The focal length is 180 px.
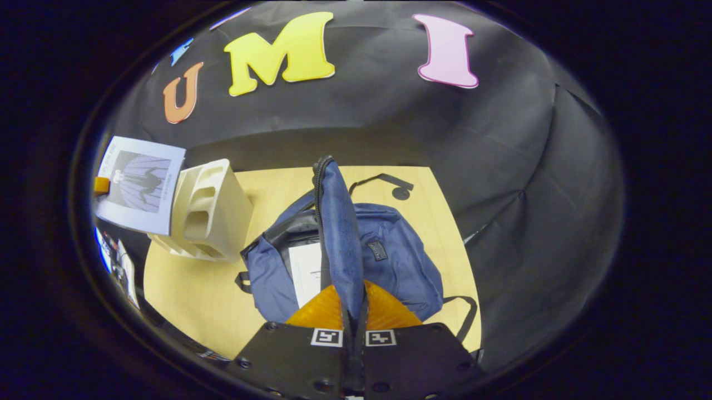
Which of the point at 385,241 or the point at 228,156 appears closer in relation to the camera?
the point at 385,241

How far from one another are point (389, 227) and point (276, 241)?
0.26 metres

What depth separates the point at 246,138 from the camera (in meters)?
0.49

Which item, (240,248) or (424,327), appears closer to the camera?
(424,327)

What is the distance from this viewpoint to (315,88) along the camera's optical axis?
369 millimetres

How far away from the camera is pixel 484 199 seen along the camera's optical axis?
1.973 ft

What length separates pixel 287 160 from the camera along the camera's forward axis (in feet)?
1.95

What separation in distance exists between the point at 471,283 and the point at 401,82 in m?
0.60

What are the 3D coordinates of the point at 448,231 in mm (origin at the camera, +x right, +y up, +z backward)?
(264, -45, -453)

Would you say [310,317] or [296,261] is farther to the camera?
[296,261]

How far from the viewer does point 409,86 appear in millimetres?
340

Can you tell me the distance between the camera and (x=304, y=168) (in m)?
0.63

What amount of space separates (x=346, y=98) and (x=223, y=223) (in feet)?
1.54

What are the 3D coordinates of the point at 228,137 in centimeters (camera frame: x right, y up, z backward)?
(-43.9, 32.2, -48.3)

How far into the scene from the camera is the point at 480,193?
1.938ft

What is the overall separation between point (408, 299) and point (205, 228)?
1.529 ft

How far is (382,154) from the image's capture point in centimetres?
57.1

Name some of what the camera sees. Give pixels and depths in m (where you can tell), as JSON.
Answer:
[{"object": "held book", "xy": [139, 191]}, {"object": "white book", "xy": [306, 273], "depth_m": 0.360}, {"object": "bookshelf", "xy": [211, 214], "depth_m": 0.307}, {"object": "blue schoolbag", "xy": [395, 261], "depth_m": 0.349}]
